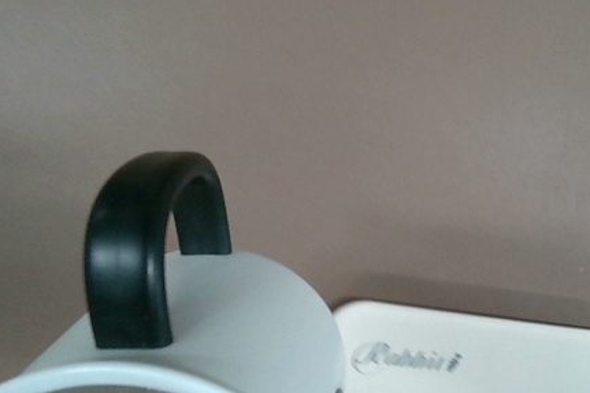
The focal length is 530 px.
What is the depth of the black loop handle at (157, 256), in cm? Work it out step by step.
Actual span ≈ 4.4 cm
Opposite edges: (157, 152), (157, 347)
Span in the image = 347 − 152 = 195 px
Depth = focal length × actual span / span in the image = 530 × 4.4 / 195 = 12.0 cm
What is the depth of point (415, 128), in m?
0.397
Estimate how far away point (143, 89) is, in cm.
36.7
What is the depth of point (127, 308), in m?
0.105
